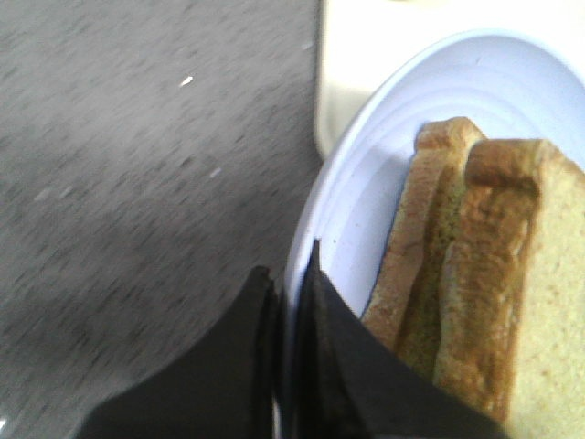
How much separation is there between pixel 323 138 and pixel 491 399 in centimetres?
17.2

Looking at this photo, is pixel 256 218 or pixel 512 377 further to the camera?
pixel 256 218

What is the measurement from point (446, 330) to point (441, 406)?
0.293 ft

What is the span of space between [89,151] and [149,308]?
0.080 metres

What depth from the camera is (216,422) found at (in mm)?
54

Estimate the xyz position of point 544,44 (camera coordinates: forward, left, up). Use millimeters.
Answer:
(181, -100, 62)

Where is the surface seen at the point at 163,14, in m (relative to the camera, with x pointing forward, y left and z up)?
(0.250, 0.072, 0.102)

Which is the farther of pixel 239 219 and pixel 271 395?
pixel 239 219

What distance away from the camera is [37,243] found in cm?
19.8

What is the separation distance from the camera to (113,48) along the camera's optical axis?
9.19 inches

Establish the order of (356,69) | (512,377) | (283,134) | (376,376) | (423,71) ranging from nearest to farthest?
1. (376,376)
2. (512,377)
3. (423,71)
4. (283,134)
5. (356,69)

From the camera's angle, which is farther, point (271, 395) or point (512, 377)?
point (512, 377)

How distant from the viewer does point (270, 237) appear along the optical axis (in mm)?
244

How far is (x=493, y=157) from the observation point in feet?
0.512

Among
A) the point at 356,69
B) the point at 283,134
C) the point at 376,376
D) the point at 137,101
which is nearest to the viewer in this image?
the point at 376,376

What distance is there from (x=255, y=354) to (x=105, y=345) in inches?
5.86

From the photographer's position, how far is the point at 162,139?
0.233 meters

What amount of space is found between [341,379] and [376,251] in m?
0.116

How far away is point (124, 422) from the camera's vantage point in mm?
54

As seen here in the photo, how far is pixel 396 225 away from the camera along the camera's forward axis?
181mm

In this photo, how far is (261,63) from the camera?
270mm

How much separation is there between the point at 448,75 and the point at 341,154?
0.075m

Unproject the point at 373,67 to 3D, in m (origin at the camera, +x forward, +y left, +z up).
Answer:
(0.311, -0.055, 0.091)
